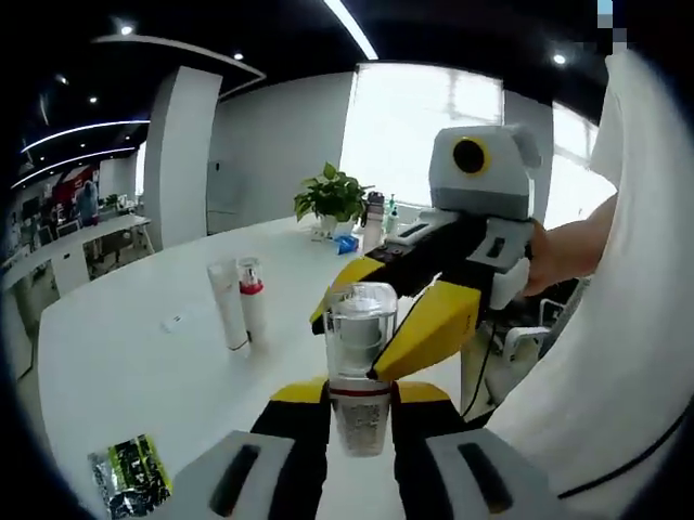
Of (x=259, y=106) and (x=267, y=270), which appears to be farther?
(x=259, y=106)

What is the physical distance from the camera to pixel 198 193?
2.180m

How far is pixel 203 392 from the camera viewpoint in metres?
0.258

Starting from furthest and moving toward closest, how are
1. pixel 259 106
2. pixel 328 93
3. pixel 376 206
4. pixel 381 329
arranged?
pixel 259 106
pixel 328 93
pixel 376 206
pixel 381 329

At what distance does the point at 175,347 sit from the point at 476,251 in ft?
1.606

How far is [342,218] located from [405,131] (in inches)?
69.18

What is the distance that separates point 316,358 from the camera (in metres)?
0.386

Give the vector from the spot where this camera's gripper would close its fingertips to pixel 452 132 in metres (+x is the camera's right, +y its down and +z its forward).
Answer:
(0.068, -0.148, 0.002)

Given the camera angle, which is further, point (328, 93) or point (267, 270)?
point (328, 93)

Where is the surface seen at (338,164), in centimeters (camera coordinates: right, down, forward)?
(-20.9, -124.9, 238.3)

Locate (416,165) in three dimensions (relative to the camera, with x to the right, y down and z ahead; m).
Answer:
(0.629, -1.152, 2.171)

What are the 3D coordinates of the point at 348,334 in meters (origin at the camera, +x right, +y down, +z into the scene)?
(-0.003, 0.022, 0.081)

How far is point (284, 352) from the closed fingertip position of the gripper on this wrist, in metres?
0.305

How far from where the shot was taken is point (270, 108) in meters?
2.333

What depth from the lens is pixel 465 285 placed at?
9.0 cm

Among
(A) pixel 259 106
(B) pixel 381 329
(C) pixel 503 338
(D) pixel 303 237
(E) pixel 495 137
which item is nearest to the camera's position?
(B) pixel 381 329

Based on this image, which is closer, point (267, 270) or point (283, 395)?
point (283, 395)

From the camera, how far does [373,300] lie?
85 millimetres

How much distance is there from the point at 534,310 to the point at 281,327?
1.720 m

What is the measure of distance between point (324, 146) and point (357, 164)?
455 mm

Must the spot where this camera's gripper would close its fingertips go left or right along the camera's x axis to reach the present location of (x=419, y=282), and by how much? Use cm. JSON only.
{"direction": "right", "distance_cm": 4.2}

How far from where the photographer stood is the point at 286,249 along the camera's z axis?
92.0 centimetres

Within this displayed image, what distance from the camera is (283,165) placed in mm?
2554

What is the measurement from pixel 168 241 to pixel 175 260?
197.7cm

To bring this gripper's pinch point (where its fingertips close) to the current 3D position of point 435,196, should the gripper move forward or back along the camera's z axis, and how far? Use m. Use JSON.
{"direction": "forward", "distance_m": 0.038}

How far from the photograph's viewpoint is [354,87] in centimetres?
201.8

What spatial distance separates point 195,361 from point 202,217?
2771 millimetres
